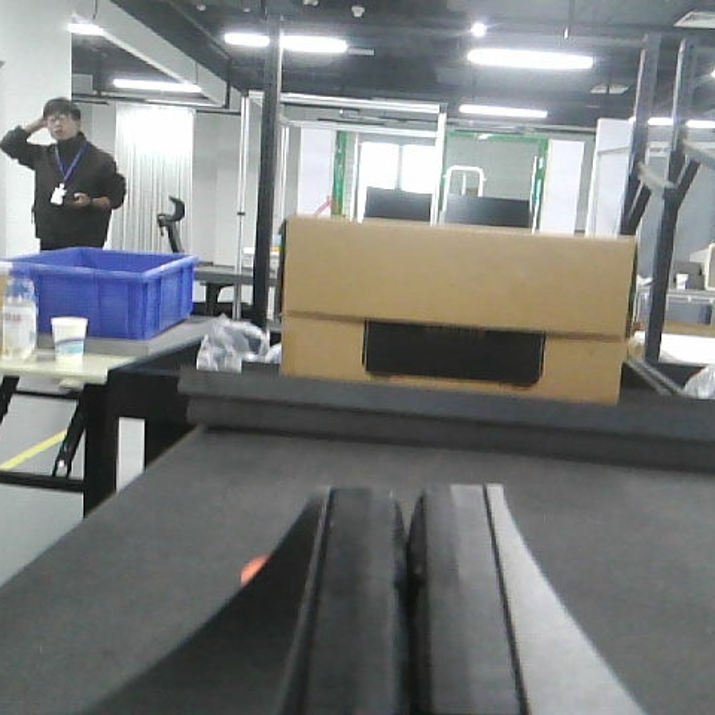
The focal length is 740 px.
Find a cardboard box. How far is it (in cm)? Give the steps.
Location: (519, 312)
Edges: (285, 292), (627, 321)
Size in the image = √((627 - 285)² + (321 - 292)²) = 343 px
True size ≈ 45.0 cm
Distance from the camera = focal length · true size / size in the image = 740 · 45.0 / 343 = 97.1 cm
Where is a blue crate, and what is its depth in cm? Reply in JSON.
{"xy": [131, 297], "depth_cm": 153.2}
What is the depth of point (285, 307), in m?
1.00
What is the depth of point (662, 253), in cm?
187.9
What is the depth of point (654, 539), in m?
0.74
